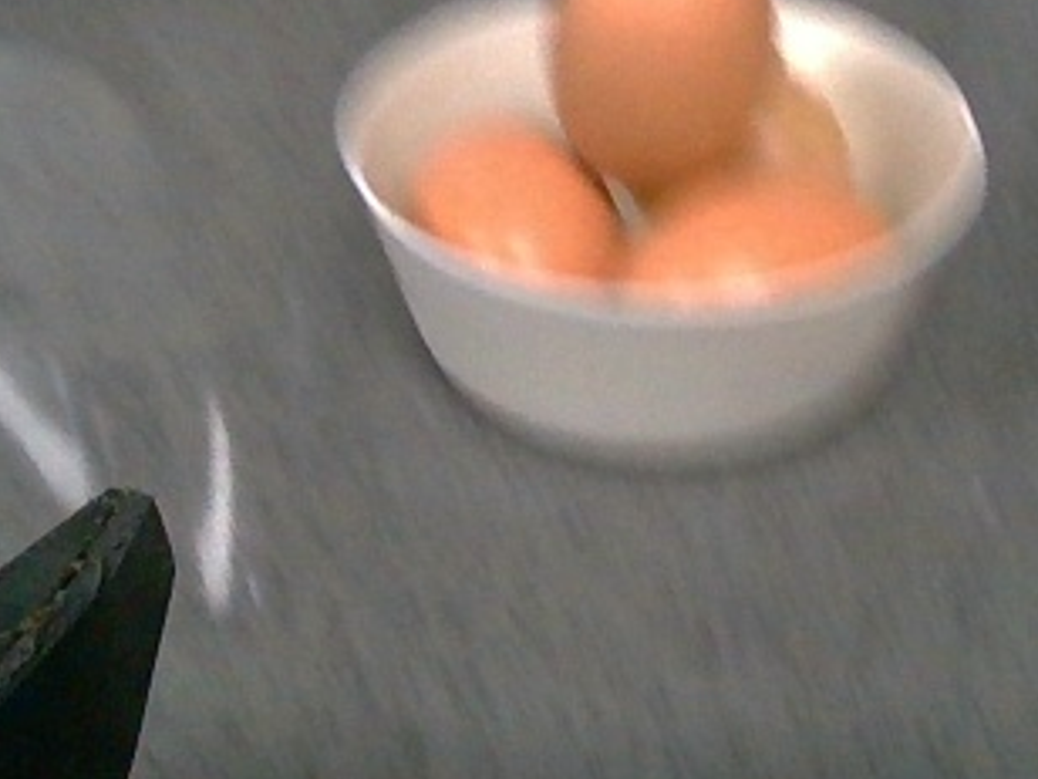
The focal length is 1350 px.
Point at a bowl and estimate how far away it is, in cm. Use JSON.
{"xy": [598, 376], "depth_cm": 22.4}
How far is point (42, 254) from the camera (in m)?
0.306
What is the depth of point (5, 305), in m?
0.290
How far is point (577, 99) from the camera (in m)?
0.240
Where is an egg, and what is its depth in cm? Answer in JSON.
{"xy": [665, 62], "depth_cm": 23.2}
